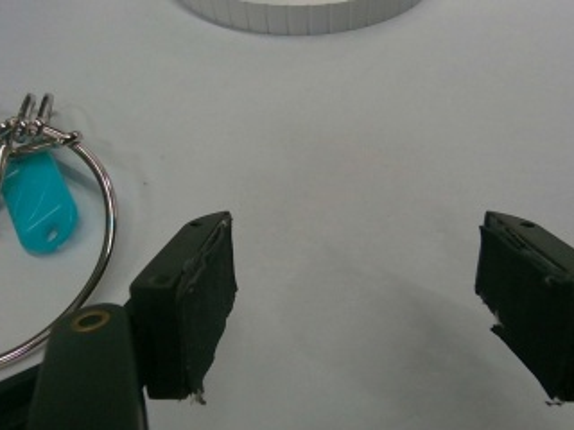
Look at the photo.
How far should the jaws open to grab the turquoise fob @ (42, 206) (mm)? 21
how far away is the turquoise fob @ (42, 206) from the camera in this shot
(in mm) 134
